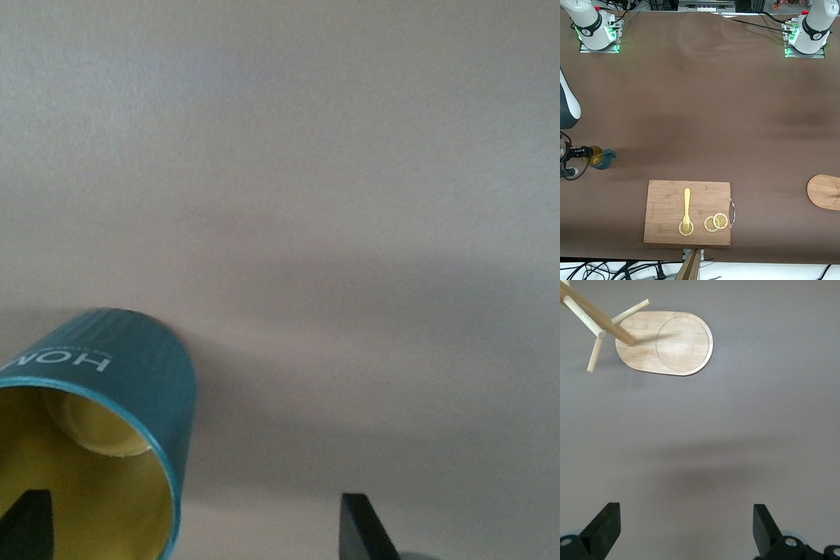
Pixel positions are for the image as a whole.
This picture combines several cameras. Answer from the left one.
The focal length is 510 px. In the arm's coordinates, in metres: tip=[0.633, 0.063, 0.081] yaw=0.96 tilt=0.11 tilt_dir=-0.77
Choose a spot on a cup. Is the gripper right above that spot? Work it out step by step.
Cup: pixel (60, 450)
Going straight down, the gripper lands at: (214, 401)
Gap right in the image ≈ -0.072 m
Gap up in the image ≈ -0.017 m
Image right, in the arm's axes = (cos(yaw), sin(yaw)) = (cos(0.96), sin(0.96)) = (0.574, 0.819)
Image up, in the arm's axes = (-sin(yaw), cos(yaw)) = (-0.819, 0.574)
Move = gap right * image right + gap up * image up = -0.072 * (0.574, 0.819) + (-0.017) * (-0.819, 0.574) = (-0.027, -0.069) m
New position = tip + move = (0.633, 0.063) + (-0.027, -0.069) = (0.606, -0.006) m
Length of the move = sqrt((-0.027)^2 + (-0.069)^2) = 0.074 m
Lined up (within 0.02 m)? 0.074 >= 0.02, so no
